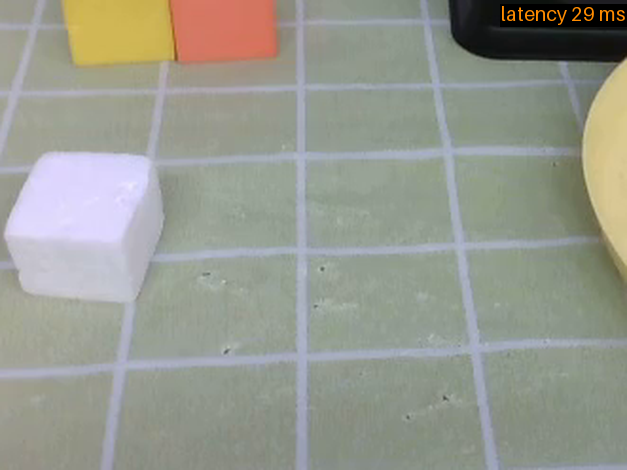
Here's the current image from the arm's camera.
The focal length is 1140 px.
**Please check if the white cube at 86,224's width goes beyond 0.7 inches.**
yes

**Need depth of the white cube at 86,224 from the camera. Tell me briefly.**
Relative to the camera, the white cube at 86,224 sits at a depth of 12.7 inches.

